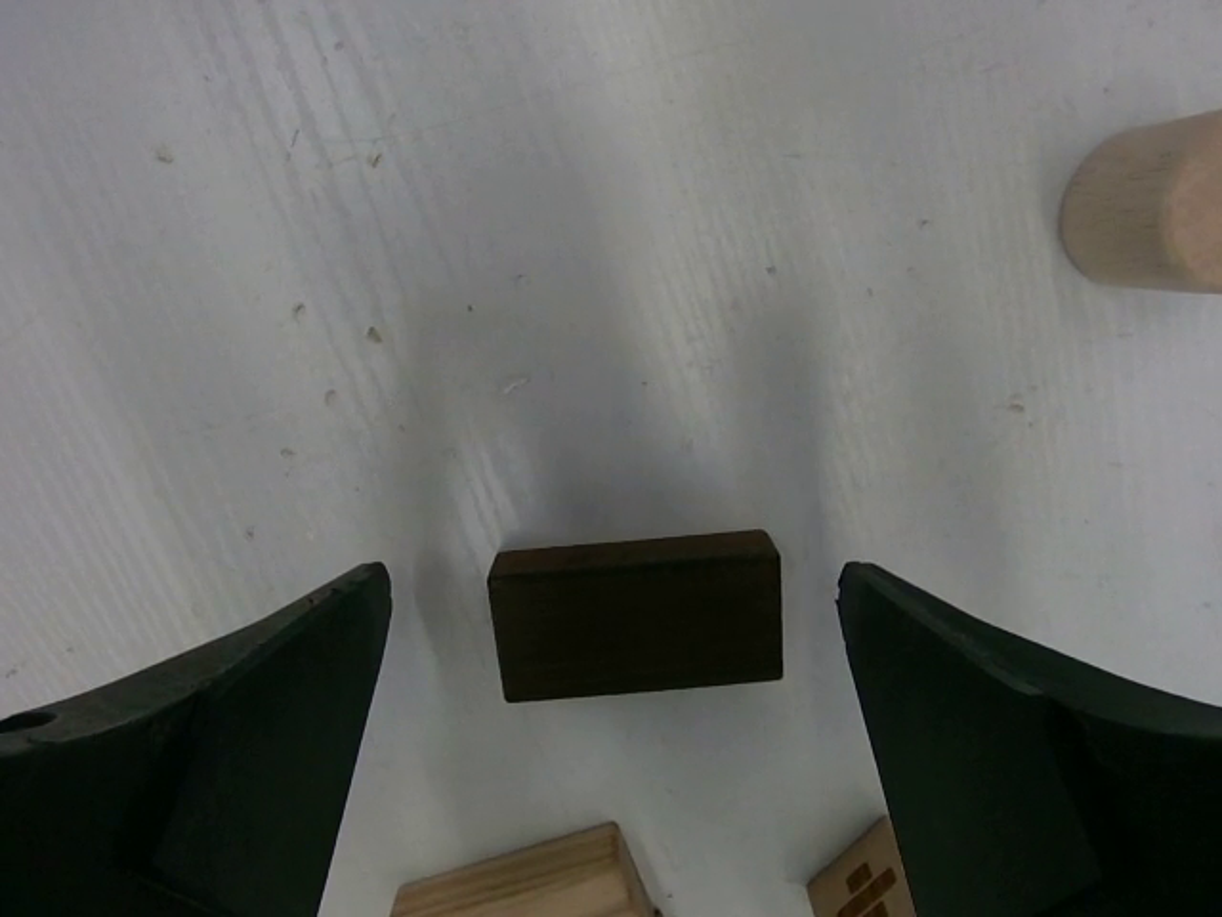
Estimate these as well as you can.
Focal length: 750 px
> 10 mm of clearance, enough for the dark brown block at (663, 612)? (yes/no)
no
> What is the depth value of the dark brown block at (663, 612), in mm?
152 mm.
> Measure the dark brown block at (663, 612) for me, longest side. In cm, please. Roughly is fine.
It's about 6 cm long.
